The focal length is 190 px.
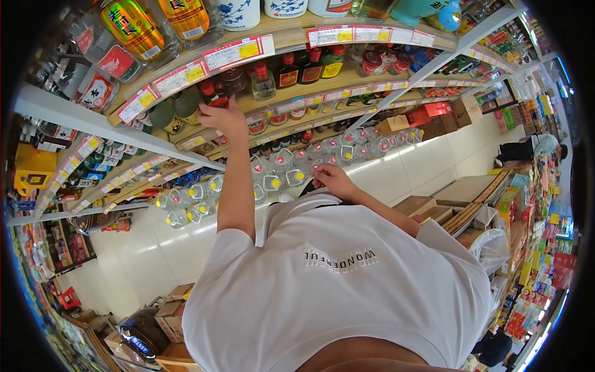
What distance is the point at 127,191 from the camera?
29.39 inches

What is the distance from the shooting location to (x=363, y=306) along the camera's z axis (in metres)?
0.173

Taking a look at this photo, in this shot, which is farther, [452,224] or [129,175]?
[452,224]

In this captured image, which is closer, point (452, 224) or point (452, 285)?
point (452, 285)

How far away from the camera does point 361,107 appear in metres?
0.863

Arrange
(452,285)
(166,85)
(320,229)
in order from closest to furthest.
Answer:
(452,285), (166,85), (320,229)

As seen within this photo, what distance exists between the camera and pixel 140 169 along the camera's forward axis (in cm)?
50.6

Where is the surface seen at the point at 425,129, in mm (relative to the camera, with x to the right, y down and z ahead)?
(1320, -590, 1548)

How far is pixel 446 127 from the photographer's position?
121.2 centimetres

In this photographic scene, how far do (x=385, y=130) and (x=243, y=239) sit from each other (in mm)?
1357

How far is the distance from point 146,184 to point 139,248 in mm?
1335

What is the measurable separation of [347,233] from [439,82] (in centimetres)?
85.7

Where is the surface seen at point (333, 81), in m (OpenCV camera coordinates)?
(0.119, -0.334, 0.530)

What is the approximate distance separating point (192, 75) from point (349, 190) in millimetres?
437

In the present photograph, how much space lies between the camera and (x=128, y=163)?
0.488 meters

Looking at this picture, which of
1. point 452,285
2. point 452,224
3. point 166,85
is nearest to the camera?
point 452,285

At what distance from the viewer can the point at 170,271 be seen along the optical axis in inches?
61.15

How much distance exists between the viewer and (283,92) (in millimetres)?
526

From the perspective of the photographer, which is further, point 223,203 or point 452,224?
point 452,224

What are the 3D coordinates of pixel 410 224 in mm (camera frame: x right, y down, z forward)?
(290, 93, 413)

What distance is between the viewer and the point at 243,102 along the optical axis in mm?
522

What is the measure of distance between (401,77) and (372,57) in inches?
8.40

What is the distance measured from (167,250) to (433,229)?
2093 mm
